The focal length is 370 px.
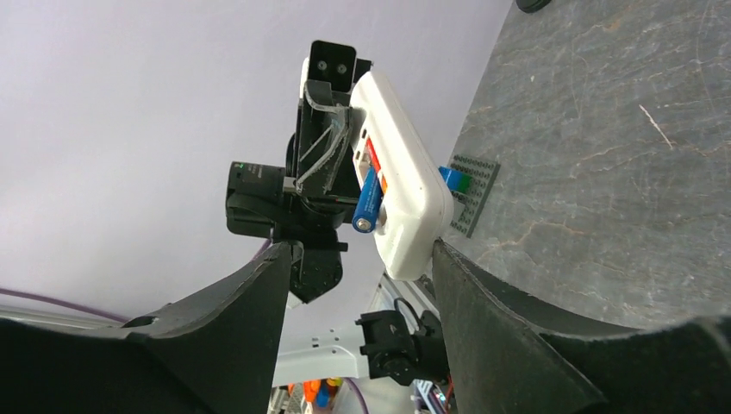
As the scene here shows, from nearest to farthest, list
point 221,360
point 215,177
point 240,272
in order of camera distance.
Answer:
point 221,360 < point 240,272 < point 215,177

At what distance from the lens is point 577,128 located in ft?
1.543

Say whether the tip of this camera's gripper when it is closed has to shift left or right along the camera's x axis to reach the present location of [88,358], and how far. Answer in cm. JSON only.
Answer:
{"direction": "left", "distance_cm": 3.2}

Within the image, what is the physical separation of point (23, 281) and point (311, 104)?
732 mm

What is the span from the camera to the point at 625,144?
1.328 ft

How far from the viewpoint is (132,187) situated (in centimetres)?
67.2

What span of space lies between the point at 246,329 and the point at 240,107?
65.7 centimetres

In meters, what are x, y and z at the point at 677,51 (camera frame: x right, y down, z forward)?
(0.325, -0.161, 0.381)

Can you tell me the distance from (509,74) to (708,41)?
0.980ft

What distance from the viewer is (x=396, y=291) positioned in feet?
2.562

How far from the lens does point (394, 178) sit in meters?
0.158

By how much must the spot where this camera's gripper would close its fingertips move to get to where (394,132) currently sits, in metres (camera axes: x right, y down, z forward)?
(0.016, -0.052, 0.023)

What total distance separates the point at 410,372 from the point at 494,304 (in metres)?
0.461

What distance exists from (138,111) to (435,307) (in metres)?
0.616

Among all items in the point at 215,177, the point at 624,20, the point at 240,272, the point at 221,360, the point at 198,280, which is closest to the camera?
the point at 221,360

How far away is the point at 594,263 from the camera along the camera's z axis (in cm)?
39.9

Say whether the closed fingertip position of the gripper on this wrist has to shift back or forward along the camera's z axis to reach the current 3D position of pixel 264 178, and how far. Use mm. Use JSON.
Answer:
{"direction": "forward", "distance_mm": 198}

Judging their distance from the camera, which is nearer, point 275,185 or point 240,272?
point 240,272

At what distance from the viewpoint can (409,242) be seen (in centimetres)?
14.6

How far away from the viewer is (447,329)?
0.121 m

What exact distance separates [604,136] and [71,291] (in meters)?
0.906

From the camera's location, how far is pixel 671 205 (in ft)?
1.136

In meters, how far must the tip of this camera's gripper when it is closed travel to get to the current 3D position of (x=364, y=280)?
0.727

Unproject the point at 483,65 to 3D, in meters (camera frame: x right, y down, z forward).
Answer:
(0.234, -0.278, 0.725)

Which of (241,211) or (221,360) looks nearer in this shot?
(221,360)

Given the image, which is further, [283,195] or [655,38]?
[655,38]

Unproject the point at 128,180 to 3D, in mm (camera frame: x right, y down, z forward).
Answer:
(-425, -48, 667)
